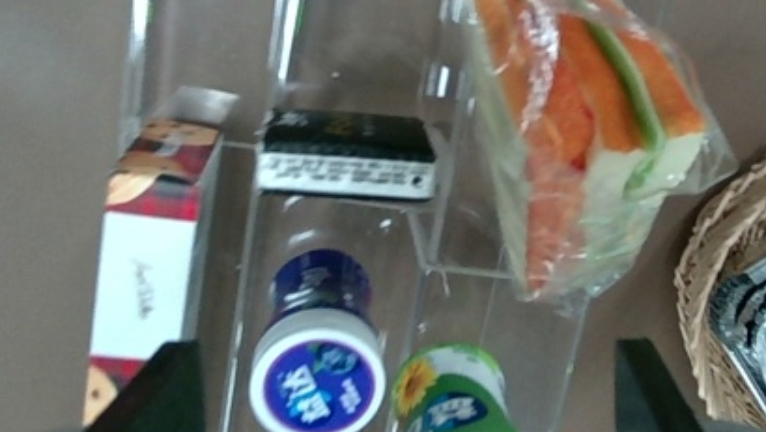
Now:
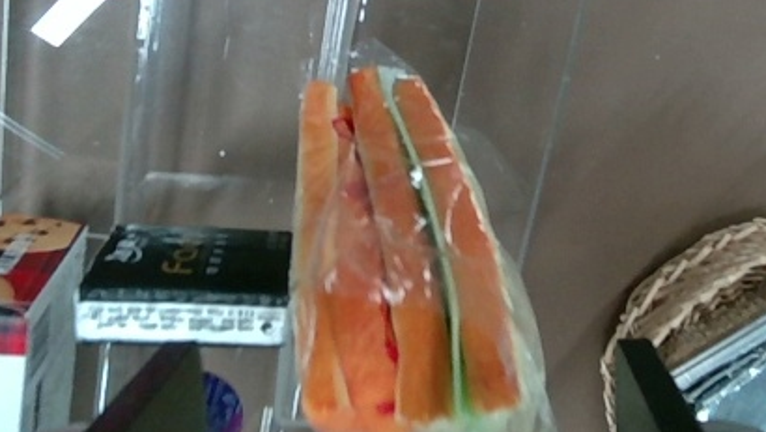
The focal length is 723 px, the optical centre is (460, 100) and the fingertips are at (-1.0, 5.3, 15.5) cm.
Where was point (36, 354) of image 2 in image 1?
[199, 225]
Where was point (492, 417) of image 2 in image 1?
[682, 141]
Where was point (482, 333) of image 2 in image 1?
[664, 88]
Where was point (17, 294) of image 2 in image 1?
[186, 169]
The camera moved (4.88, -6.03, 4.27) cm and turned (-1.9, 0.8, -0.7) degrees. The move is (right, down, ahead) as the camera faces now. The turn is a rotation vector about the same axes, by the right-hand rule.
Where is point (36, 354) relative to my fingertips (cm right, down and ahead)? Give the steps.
In image 1: (199, 225)
Lens distortion: small
Corrected for the turn = (199, 225) rotated by (1.9, -0.8, 0.7) degrees = (188, 198)
Shift in y = 198 - 354 = -156 px
Pixels from centre = 198 - 100 = 98 px
Depth = (focal length * move down - pixels from centre * move ahead) / shift = (723 * (-6.03) - 98 * 4.27) / (-156) = (-4359.69 - 418.46) / (-156) = -4778.15 / (-156) = 30.6 cm
Right of the camera ≈ -18.2 cm
Down from the camera ≈ 10.9 cm
Offset = (right, down, depth) - fingertips = (-18.2, 10.9, 30.6) - (-1.0, 5.3, 15.5) = (-17.2, 5.6, 15.1) cm
Between the fingers? no
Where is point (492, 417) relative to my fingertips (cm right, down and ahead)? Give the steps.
In image 1: (682, 141)
Lens distortion: small
Corrected for the turn = (682, 141) rotated by (1.9, -0.8, 0.7) degrees = (670, 119)
Shift in y = 119 - 417 = -298 px
Pixels from centre = 119 - 100 = 19 px
Depth = (focal length * move down - pixels from centre * move ahead) / shift = (723 * (-6.03) - 19 * 4.27) / (-298) = (-4359.69 - 81.13) / (-298) = -4440.82 / (-298) = 14.9 cm
Right of the camera = (x - centre x) * depth / focal length = (492 - 460) * 14.9 / 723 = 0.7 cm
Down from the camera = (y - centre y) * depth / focal length = (417 - 100) * 14.9 / 723 = 6.5 cm
Offset = (right, down, depth) - fingertips = (0.7, 6.5, 14.9) - (-1.0, 5.3, 15.5) = (1.7, 1.2, -0.6) cm
Between the fingers? maybe
